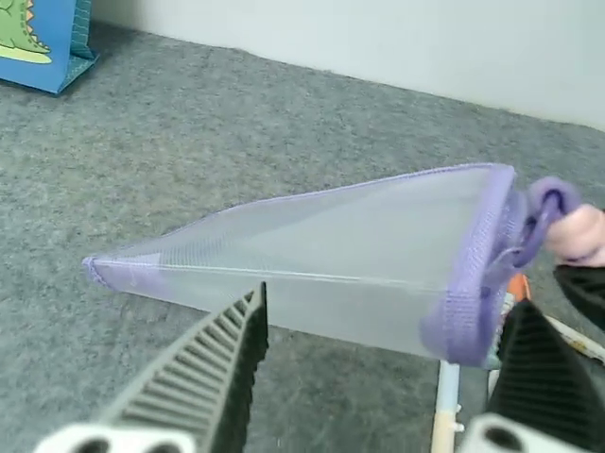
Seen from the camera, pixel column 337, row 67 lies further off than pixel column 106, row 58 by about 9.3 cm.
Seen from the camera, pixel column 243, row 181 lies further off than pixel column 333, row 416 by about 13.3 cm.
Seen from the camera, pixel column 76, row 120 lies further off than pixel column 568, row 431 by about 32.3 cm.
